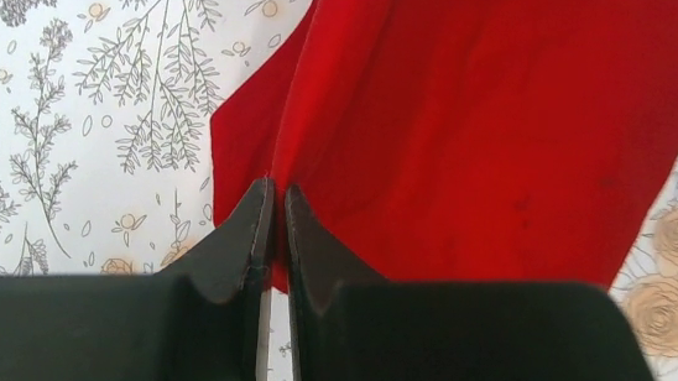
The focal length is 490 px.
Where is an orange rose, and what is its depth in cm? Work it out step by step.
Pixel: (655, 306)
Opposite edges: (654, 275), (654, 355)
Apparent size = 355 - 275 = 80 px
Actual size ~ 3.9 cm
Distance from the camera = focal length * actual size / apparent size = 490 * 3.9 / 80 = 23.9 cm
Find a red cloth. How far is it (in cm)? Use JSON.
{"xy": [470, 104], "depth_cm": 24.0}
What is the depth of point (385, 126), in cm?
23.6
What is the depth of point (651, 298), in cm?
23.9
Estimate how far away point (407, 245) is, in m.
0.239
